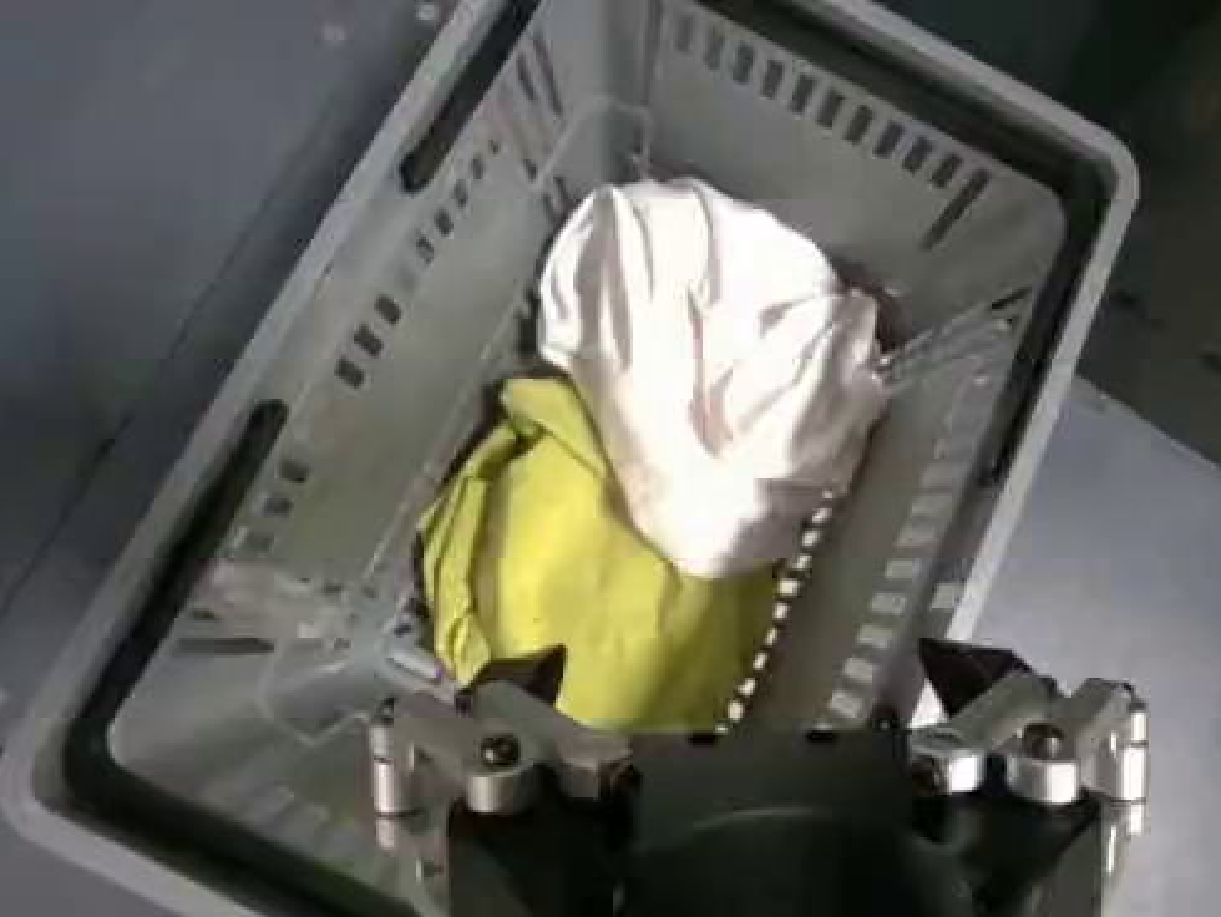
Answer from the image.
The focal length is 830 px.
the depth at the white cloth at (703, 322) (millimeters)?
467 mm
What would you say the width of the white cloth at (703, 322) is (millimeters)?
224 mm
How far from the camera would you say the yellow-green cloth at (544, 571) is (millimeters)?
470 mm
